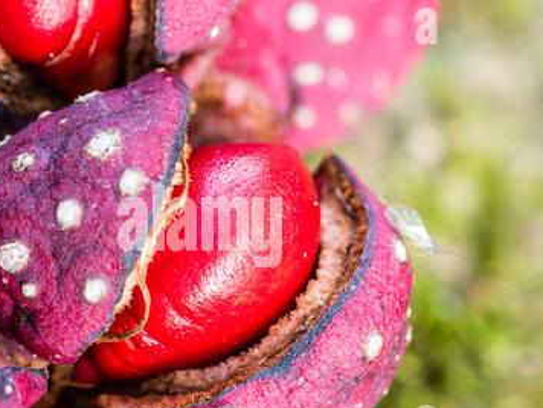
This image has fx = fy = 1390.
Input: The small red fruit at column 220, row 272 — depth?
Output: 5.8 cm
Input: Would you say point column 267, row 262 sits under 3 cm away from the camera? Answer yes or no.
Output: no
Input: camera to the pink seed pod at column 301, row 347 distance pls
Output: 5.7 cm
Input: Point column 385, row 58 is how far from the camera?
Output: 7.7 cm
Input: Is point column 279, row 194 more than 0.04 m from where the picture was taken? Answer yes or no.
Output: yes
